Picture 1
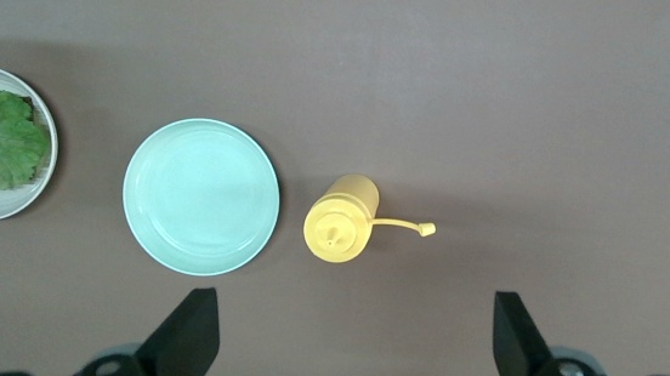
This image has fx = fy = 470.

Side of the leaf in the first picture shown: left.
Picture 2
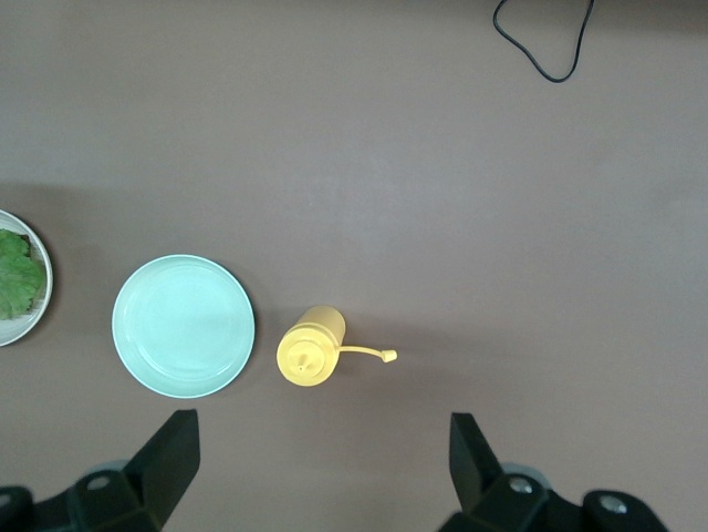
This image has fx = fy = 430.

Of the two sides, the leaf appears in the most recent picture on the left.
